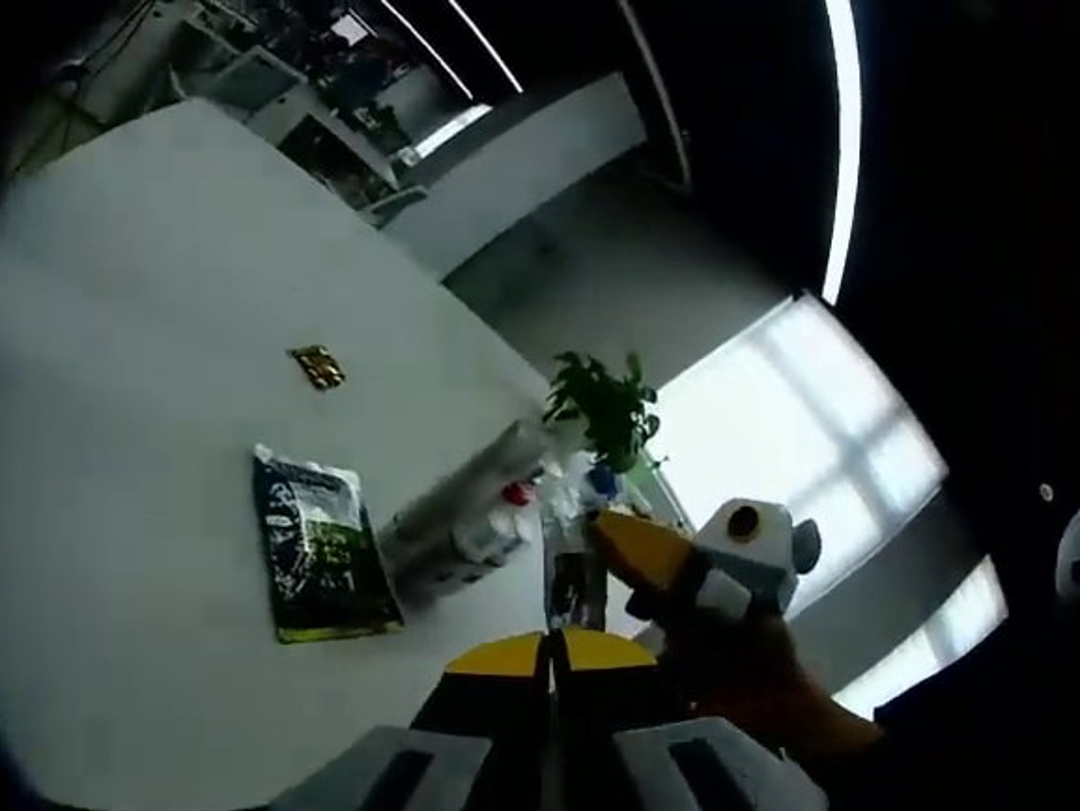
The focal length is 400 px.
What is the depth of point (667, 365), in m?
2.696
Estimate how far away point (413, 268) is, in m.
1.040
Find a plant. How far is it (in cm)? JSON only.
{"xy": [611, 402], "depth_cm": 111.0}
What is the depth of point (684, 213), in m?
2.949
